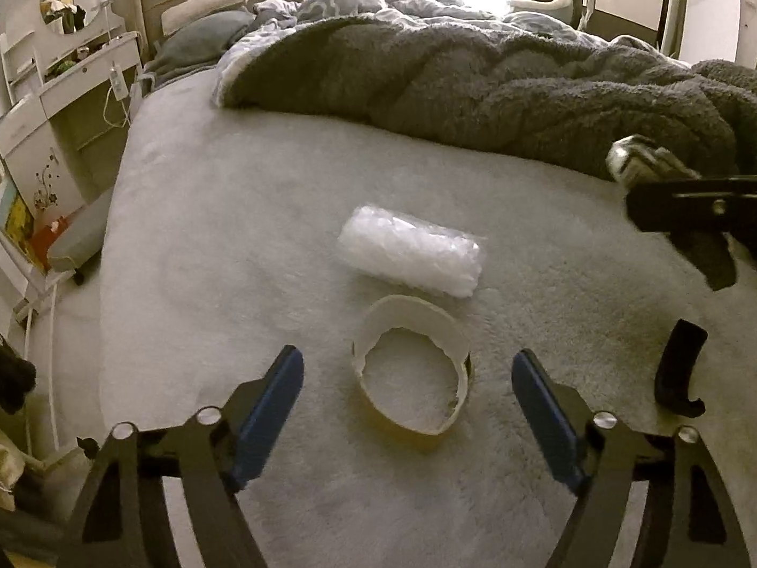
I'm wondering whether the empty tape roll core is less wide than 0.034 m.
nope
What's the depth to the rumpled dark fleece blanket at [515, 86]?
about 0.226 m
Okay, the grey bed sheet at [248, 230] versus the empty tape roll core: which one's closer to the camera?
the empty tape roll core
